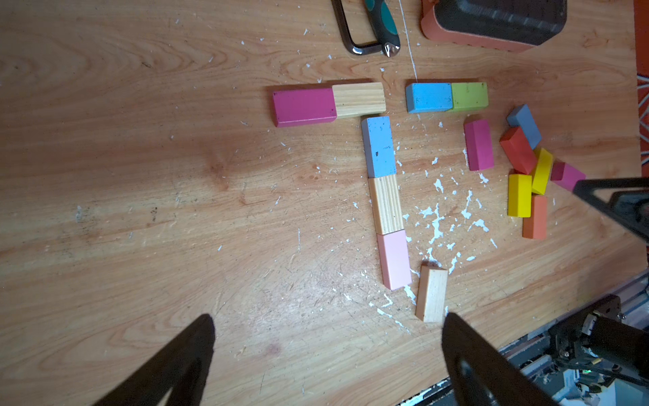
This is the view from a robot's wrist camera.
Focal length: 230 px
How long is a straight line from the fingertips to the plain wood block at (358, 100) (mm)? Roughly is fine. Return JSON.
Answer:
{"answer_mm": 207}
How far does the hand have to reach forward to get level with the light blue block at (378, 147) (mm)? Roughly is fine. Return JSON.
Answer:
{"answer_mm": 181}
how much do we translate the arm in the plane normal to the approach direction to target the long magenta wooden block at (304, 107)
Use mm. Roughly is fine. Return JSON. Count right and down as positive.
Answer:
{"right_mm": -23, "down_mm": -60}
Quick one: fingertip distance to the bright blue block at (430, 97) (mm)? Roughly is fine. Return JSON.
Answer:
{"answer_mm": 267}
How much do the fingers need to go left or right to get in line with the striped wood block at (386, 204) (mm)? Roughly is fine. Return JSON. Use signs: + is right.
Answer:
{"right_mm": 64}
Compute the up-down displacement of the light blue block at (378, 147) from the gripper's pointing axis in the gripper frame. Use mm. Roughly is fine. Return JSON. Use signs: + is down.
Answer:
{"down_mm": -21}
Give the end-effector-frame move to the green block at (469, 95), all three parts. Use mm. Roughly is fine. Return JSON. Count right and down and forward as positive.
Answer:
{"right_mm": 181, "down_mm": -64, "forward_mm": 250}
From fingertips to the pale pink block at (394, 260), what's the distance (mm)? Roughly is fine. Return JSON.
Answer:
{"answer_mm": 177}
